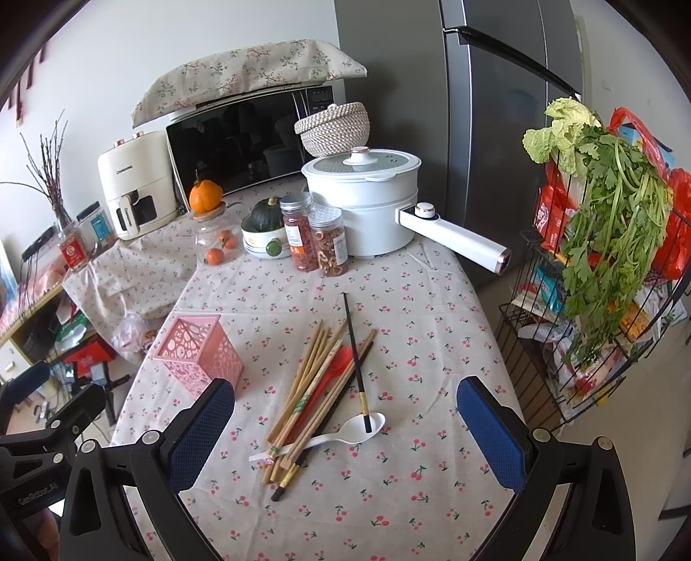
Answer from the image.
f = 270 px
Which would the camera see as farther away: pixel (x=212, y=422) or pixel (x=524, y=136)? pixel (x=524, y=136)
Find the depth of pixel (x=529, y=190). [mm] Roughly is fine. 672 mm
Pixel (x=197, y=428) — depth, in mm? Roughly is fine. 75 mm
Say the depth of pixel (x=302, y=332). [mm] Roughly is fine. 405 mm
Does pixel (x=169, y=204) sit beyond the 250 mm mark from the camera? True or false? true
